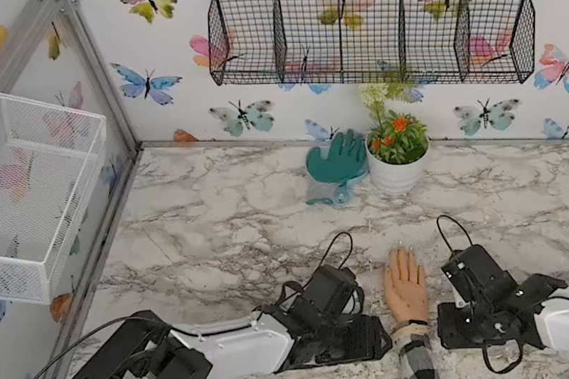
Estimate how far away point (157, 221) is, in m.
1.098
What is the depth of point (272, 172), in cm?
118.0
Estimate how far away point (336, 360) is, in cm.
82.5
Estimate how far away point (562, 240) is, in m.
1.069
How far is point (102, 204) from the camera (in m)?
1.178
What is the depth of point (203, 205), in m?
1.128
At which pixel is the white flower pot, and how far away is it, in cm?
(392, 179), 109.8 cm
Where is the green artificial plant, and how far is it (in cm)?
(398, 139), 100.1 cm
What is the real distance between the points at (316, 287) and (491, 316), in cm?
23.4
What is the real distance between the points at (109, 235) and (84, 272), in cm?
9.5
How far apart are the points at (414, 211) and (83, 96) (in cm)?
71.1
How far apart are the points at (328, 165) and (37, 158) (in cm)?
55.2
